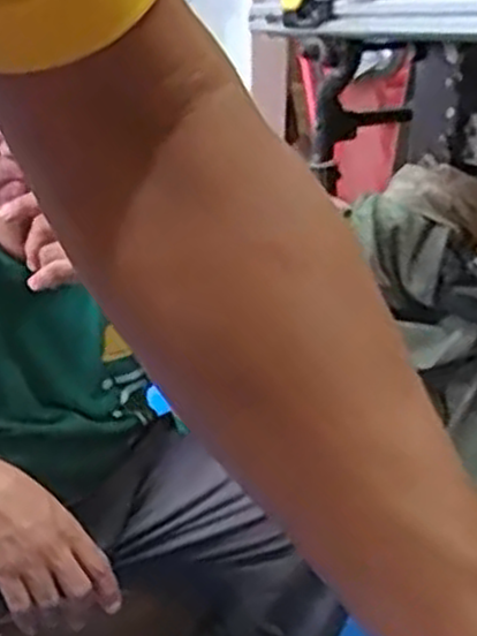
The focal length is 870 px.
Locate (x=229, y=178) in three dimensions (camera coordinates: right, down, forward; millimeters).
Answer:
(-3, -41, 261)

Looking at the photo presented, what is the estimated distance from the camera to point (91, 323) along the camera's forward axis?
898 millimetres

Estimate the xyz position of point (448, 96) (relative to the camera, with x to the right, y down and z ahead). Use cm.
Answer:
(20.9, -22.4, 95.4)

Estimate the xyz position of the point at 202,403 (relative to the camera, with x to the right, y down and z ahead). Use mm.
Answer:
(-12, 27, 274)

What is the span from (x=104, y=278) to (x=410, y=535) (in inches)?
4.82

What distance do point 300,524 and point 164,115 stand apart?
0.420 ft

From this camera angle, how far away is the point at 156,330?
274mm

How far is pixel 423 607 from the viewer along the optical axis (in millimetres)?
246

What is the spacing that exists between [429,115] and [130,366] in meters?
0.416

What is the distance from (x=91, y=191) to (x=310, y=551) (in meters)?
0.130

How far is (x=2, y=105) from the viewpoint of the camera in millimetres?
274

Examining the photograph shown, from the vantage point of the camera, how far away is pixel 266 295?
0.849 feet

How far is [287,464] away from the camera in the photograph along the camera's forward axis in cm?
25.9

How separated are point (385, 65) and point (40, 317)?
5.143ft

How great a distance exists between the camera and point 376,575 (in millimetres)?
252

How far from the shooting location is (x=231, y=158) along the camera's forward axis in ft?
0.858

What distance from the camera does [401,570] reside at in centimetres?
24.8
